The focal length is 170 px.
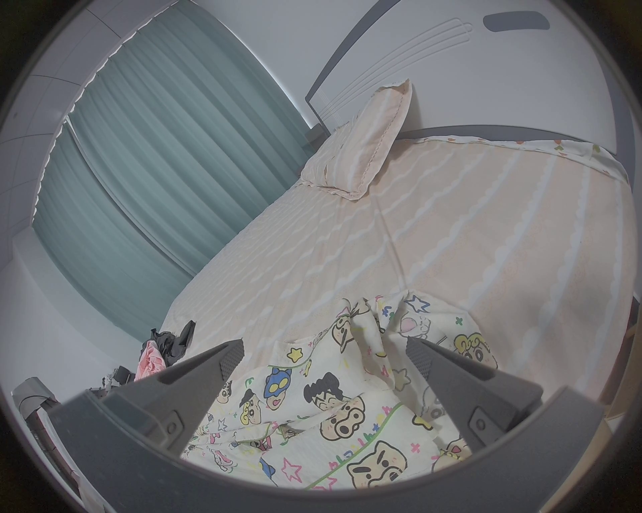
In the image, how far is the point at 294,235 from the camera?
0.52m

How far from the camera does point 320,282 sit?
0.30m

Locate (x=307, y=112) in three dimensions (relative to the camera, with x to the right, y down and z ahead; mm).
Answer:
(-111, -1174, 1157)

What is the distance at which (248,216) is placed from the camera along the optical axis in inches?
57.88

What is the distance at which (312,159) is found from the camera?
87.1 cm

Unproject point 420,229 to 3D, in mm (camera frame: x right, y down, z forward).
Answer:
(157, -43, 248)

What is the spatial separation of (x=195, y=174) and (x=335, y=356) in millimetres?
1662

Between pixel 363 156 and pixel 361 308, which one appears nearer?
pixel 361 308

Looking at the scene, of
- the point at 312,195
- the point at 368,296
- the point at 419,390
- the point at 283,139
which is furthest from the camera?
the point at 283,139

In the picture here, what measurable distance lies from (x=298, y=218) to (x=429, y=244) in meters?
0.45

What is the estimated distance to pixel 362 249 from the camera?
0.971ft

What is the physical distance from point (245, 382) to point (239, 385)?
0.02 meters

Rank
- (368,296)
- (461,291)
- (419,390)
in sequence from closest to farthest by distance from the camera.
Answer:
(419,390) < (461,291) < (368,296)

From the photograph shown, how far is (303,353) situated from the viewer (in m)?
0.21

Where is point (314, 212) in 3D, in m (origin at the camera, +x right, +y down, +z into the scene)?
(-0.021, -0.140, 0.543)

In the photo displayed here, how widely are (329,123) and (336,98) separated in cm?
25.9

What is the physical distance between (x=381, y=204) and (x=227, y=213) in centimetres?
143.3

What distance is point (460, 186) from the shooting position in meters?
0.25

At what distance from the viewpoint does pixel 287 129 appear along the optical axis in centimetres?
128.8

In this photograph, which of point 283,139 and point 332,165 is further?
point 283,139

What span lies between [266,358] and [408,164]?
0.55m

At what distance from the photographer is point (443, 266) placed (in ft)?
0.62

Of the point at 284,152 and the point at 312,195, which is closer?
the point at 312,195
